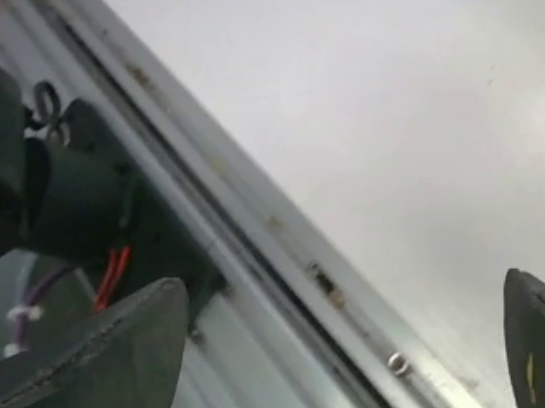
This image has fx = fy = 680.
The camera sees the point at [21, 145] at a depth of 13.3 inches.
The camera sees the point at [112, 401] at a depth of 4.3 inches.
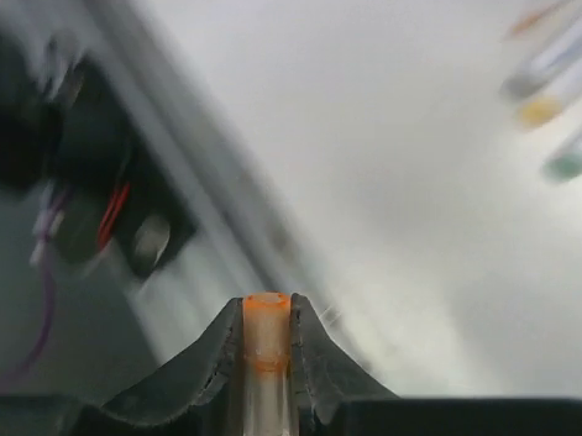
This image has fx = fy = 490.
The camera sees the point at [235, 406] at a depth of 3.7 inches.
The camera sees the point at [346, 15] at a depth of 11.4 inches.
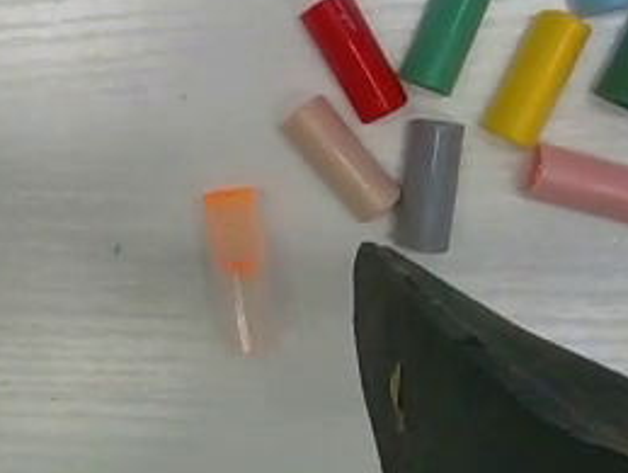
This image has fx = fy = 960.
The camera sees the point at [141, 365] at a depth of 9.4 inches.
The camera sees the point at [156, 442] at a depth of 9.6 inches.
